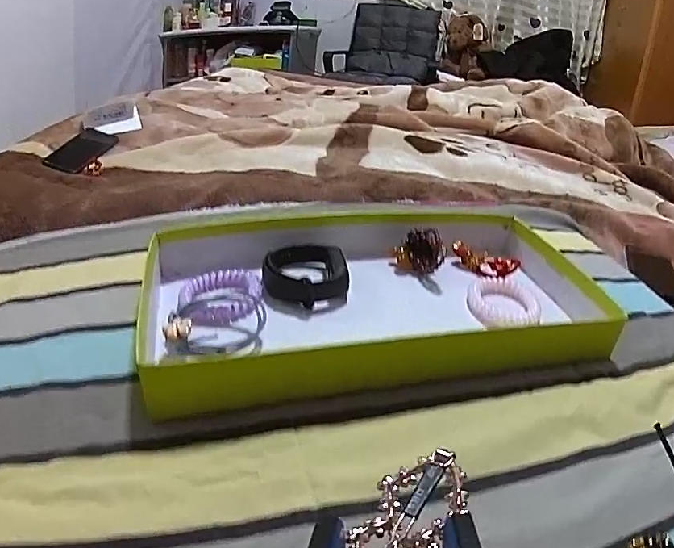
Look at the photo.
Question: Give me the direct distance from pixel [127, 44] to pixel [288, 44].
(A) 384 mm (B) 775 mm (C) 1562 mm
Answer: B

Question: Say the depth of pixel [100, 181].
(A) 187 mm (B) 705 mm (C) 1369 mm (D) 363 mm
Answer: B

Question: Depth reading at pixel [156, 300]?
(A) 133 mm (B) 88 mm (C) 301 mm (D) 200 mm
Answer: C

